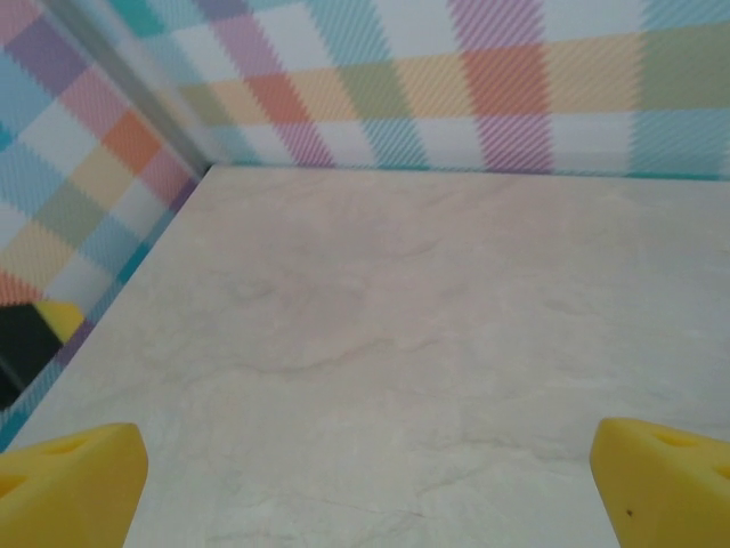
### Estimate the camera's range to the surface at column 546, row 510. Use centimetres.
37 centimetres

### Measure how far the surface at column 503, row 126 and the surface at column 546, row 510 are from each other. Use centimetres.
42 centimetres

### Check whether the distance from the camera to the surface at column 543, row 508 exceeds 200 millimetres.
Yes

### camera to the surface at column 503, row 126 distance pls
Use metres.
0.56 metres

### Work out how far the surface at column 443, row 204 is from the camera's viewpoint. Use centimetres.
61 centimetres

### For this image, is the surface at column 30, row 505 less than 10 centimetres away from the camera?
Yes

